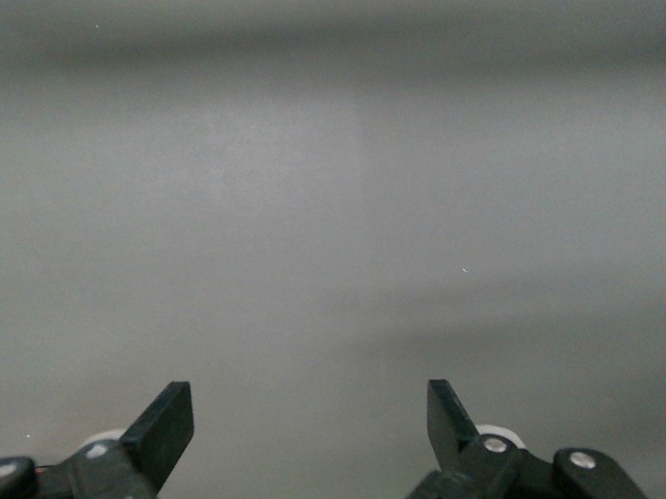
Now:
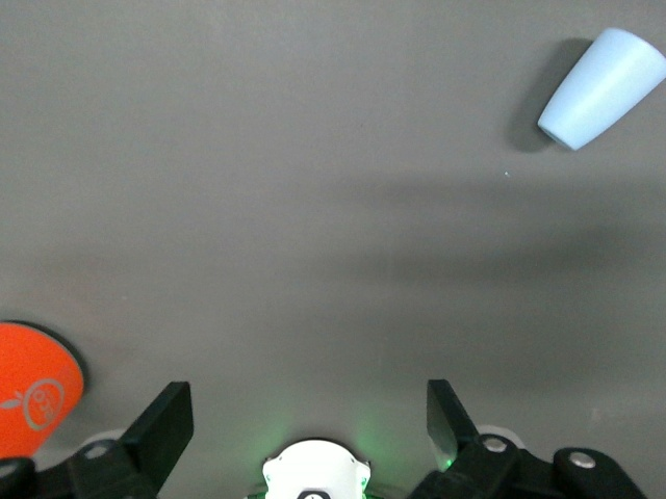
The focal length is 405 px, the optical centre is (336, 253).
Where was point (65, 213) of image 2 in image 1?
[96, 355]
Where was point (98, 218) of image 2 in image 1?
[125, 356]
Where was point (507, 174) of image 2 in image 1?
[464, 270]
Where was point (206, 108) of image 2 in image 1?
[212, 253]
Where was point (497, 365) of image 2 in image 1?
hidden
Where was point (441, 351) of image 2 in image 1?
hidden
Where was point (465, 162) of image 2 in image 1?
[427, 266]
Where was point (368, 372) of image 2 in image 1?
[382, 475]
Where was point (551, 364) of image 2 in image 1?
[556, 442]
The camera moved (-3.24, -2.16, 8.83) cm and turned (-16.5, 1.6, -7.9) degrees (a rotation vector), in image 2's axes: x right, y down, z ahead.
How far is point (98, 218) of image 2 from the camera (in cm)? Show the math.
Match in image 1: (125, 356)
Lens distortion: small
With the camera's turn undone = (125, 356) rotated by (16.5, -1.6, 7.9) degrees = (111, 208)
Shift in x = 111 - 98 = 13 px
Pixels from centre = 111 - 336 = -225 px
Depth = (focal length * move right - pixels from centre * move ahead) / shift = (405 * (-3.24) - (-225) * 8.83) / 13 = (-1312.2 - (-1986.75)) / 13 = 674.55 / 13 = 51.9 cm
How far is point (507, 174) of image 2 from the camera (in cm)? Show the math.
Match in image 1: (464, 270)
Lens distortion: small
With the camera's turn undone = (464, 270) rotated by (16.5, -1.6, 7.9) degrees = (459, 169)
Shift in x = 459 - 507 = -48 px
Pixels from centre = 459 - 336 = 123 px
Depth = (focal length * move right - pixels from centre * move ahead) / shift = (405 * (-3.24) - 123 * 8.83) / (-48) = (-1312.2 - 1086.09) / (-48) = -2398.29 / (-48) = 50.0 cm
